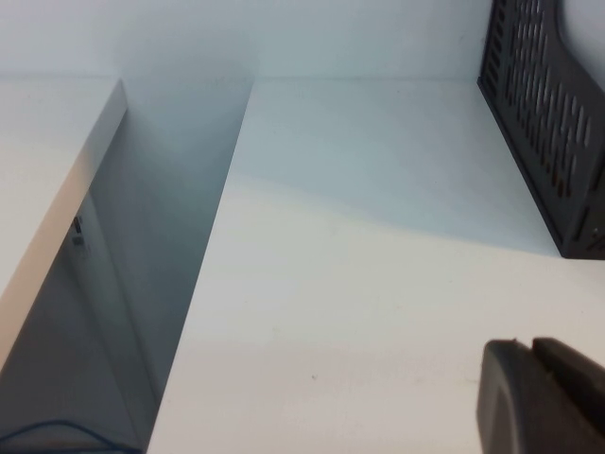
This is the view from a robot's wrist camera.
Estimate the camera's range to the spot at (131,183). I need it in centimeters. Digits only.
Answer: 65.1
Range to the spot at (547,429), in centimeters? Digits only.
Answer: 7.8
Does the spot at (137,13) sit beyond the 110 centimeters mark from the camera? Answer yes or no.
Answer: no
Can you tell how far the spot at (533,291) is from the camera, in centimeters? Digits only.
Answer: 35.0
